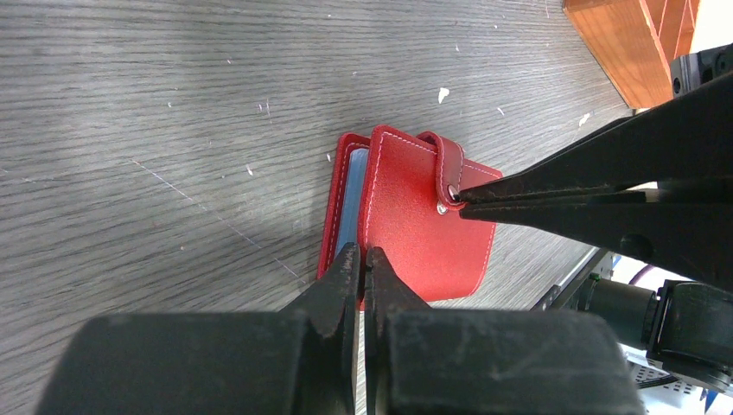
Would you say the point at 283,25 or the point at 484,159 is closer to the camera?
the point at 283,25

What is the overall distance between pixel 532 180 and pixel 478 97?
10.4cm

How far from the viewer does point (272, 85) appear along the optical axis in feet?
0.426

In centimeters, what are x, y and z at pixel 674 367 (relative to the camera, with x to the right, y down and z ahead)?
(27.6, 14.0, 33.0)

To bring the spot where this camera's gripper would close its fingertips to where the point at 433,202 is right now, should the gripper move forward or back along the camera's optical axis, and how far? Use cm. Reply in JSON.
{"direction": "forward", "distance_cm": 2.0}

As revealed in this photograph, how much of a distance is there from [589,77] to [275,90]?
13.30 inches

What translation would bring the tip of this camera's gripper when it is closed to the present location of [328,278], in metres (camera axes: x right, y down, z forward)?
(-0.008, 0.002, -0.042)

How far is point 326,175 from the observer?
15.1 cm

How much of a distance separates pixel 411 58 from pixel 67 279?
15.6 cm

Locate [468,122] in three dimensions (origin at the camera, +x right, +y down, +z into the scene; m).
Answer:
(0.060, -0.051, 0.218)

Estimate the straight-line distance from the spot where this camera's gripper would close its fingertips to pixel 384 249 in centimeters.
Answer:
1.0

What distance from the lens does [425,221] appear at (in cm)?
16.7

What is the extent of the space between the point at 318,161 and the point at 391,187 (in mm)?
31

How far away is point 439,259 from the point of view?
0.177 metres

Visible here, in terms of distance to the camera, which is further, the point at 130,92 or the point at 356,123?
the point at 356,123

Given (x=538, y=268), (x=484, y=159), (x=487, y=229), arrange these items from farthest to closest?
(x=538, y=268), (x=484, y=159), (x=487, y=229)

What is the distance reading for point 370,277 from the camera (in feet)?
0.361

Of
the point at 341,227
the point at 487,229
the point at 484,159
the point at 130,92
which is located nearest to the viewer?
the point at 130,92

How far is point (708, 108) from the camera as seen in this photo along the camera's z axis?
82 millimetres

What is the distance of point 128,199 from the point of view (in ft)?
0.342

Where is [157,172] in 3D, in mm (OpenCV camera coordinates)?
(-61, -11, 109)

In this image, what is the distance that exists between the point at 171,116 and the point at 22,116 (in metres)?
0.033

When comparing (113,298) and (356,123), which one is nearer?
(113,298)

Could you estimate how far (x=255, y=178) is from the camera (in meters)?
0.130

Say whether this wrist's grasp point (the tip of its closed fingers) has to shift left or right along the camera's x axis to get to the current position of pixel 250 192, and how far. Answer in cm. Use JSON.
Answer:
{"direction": "left", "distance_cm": 3.8}

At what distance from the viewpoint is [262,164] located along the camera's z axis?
0.131 metres

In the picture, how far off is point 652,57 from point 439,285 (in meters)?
0.316
